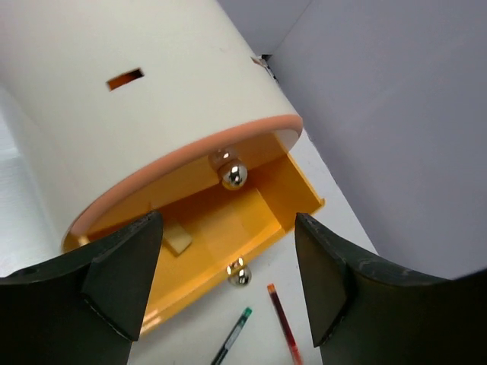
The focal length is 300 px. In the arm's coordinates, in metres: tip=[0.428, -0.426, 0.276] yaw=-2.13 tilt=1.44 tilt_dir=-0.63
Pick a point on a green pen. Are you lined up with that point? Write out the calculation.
Green pen: at (236, 331)
Going straight down, the gripper lands at: (128, 299)
Error right in the picture ≈ 0.138 m
Error up in the picture ≈ -0.027 m
Picture right, in the arm's axes = (cos(yaw), sin(yaw)) = (cos(-2.13), sin(-2.13)) = (-0.531, -0.848)
Picture up, in the arm's axes = (-sin(yaw), cos(yaw)) = (0.848, -0.531)
Move = error right × picture right + error up × picture up = 0.138 × (-0.531, -0.848) + (-0.027) × (0.848, -0.531) = (-0.096, -0.103) m
Goal = tip + move = (0.428, -0.426) + (-0.096, -0.103) = (0.332, -0.529) m
Distance to move = √((-0.096)² + (-0.103)²) = 0.141 m
Lined up (within 0.02 m)? 0.141 ≥ 0.02, so no
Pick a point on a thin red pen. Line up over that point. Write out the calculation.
Thin red pen: at (293, 347)
Going straight down, the gripper lands at: (128, 299)
Error right in the picture ≈ 0.226 m
Error up in the picture ≈ -0.045 m
Picture right, in the arm's axes = (cos(yaw), sin(yaw)) = (cos(-2.13), sin(-2.13)) = (-0.531, -0.848)
Picture up, in the arm's axes = (-sin(yaw), cos(yaw)) = (0.848, -0.531)
Move = error right × picture right + error up × picture up = 0.226 × (-0.531, -0.848) + (-0.045) × (0.848, -0.531) = (-0.158, -0.168) m
Goal = tip + move = (0.428, -0.426) + (-0.158, -0.168) = (0.270, -0.594) m
Distance to move = √((-0.158)² + (-0.168)²) = 0.231 m
Lined up before the move (within 0.02 m)? 0.231 ≥ 0.02, so no
